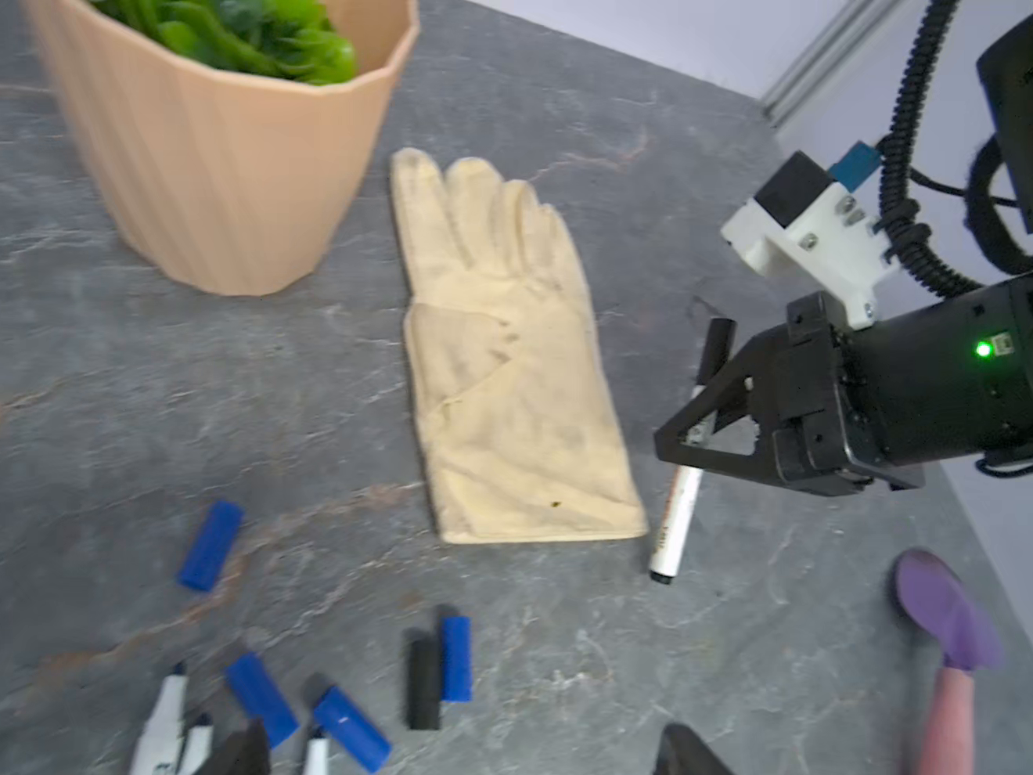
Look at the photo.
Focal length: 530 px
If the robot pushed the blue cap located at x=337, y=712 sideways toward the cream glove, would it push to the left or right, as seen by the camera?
Right.
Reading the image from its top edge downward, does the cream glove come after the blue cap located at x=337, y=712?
No.
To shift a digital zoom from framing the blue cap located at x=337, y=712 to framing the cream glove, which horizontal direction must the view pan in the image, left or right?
Right.
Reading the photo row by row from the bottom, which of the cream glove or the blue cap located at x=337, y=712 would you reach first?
The blue cap.
